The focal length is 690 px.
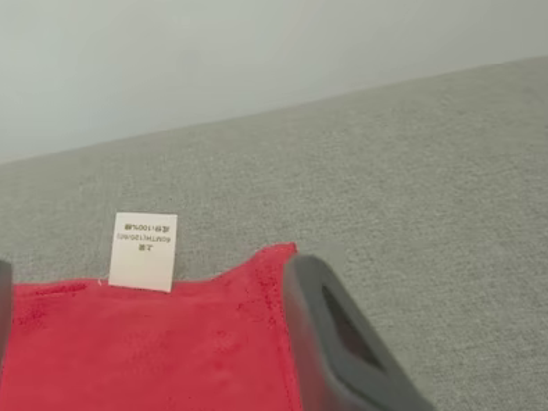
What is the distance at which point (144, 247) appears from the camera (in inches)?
10.60

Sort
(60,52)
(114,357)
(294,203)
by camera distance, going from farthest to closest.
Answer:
(60,52) > (294,203) > (114,357)

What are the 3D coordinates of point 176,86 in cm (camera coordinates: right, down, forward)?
(-8.3, -10.1, 58.0)

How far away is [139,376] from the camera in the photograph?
236 millimetres

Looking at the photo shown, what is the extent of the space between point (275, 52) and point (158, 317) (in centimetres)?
36.7

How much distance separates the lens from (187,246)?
0.309 meters

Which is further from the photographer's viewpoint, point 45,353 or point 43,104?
point 43,104

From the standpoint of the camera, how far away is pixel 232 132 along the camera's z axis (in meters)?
0.427

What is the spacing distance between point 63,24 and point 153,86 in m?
0.088

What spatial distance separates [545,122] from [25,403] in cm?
30.3

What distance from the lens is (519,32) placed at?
61.1 cm

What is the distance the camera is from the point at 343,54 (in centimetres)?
59.3

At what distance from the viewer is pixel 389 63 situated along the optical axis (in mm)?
603

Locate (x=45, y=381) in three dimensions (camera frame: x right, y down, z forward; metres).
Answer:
(-0.083, 0.064, 0.236)

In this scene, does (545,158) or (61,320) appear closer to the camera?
(61,320)

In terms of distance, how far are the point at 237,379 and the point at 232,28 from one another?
39.1 centimetres

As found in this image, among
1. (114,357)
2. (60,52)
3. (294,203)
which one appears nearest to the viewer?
(114,357)

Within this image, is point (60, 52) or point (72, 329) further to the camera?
point (60, 52)

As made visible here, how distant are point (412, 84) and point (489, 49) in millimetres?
162

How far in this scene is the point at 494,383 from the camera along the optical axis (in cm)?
23.2

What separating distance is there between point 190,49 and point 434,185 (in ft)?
0.972

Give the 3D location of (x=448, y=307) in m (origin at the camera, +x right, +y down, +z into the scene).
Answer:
(0.064, 0.038, 0.264)

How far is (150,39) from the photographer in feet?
1.833
